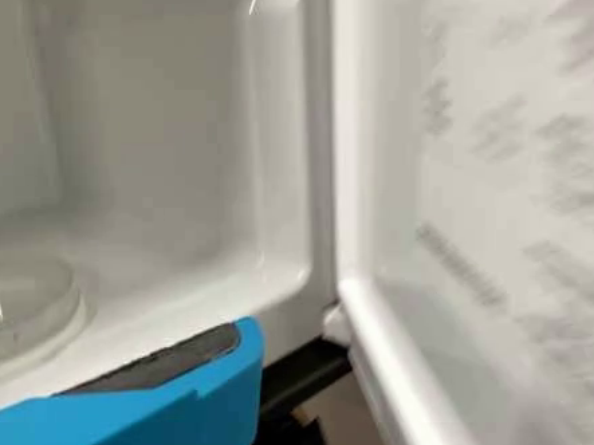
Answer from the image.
distance the point at (317,223) to the point at (256,229) (inches):
2.0
depth to the point at (317,223) (inches):
11.7
range to the point at (51,339) (inches):
9.7
the point at (274,345) depth value (inches):
11.8
depth to the point at (314,421) (inches):
12.4
